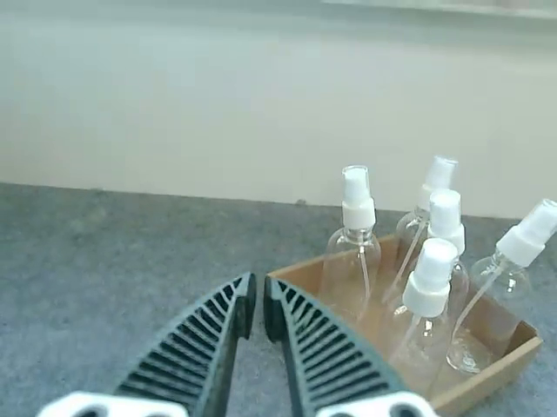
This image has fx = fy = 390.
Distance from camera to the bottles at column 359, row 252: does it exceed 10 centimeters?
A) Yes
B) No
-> A) Yes
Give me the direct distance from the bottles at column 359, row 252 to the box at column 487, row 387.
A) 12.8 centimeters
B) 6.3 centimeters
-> A) 12.8 centimeters
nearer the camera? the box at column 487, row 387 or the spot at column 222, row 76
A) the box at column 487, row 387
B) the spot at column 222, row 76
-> A) the box at column 487, row 387
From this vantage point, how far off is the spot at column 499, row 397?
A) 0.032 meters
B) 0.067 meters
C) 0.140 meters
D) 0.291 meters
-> D) 0.291 meters
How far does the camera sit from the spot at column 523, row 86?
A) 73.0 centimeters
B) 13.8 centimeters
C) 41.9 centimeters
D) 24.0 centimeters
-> C) 41.9 centimeters
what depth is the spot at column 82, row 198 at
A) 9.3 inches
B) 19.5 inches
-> B) 19.5 inches
